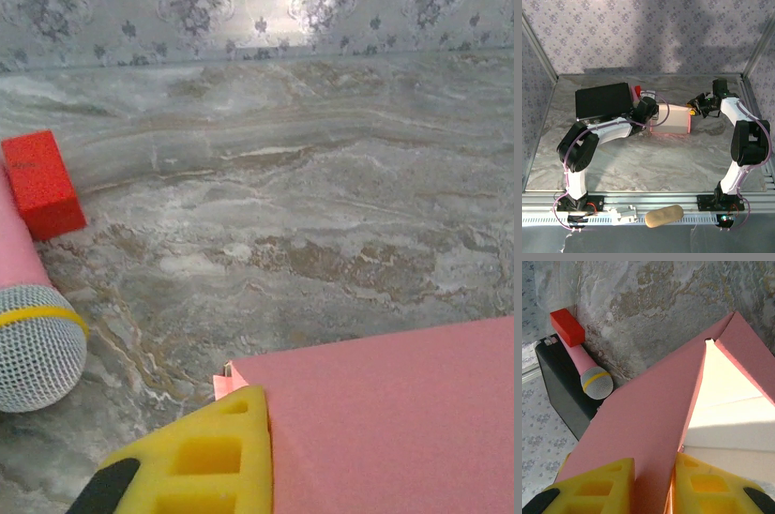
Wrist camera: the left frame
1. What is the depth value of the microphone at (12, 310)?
17.6 cm
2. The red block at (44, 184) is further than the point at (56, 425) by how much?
3.9 cm
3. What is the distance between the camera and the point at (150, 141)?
30.8 cm
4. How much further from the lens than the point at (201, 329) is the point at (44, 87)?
9.6 cm
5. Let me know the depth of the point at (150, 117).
32.2 cm
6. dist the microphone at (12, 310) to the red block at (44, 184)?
9.2 cm
